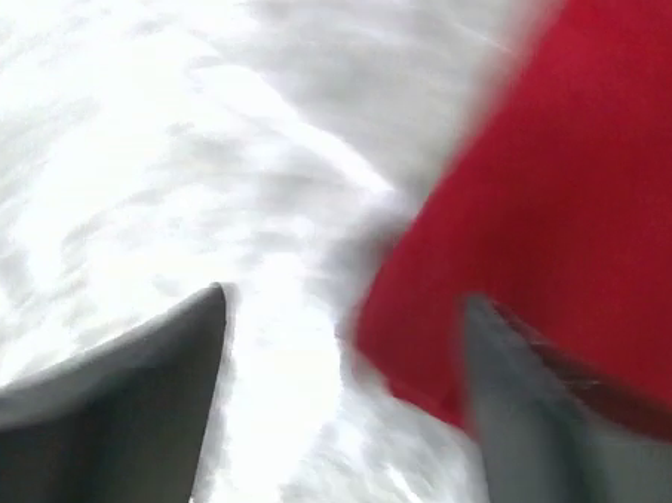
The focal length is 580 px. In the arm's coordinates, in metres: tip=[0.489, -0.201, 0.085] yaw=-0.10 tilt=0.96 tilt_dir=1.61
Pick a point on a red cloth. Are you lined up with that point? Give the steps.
Red cloth: pixel (644, 201)
Going straight down, the gripper lands at: (382, 295)
Offset right in the image ~ 0.088 m
Offset up in the image ~ 0.033 m
Image right, in the arm's axes = (cos(yaw), sin(yaw)) = (cos(-0.10), sin(-0.10)) = (0.995, -0.100)
Image up, in the arm's axes = (-sin(yaw), cos(yaw)) = (0.100, 0.995)
Move = offset right * image right + offset up * image up = 0.088 * (0.995, -0.100) + 0.033 * (0.100, 0.995) = (0.091, 0.024) m
New position = tip + move = (0.489, -0.201) + (0.091, 0.024) = (0.580, -0.177) m
Length of the move = sqrt(0.091**2 + 0.024**2) = 0.094 m
Lined up (within 0.02 m)? 0.094 >= 0.02, so no
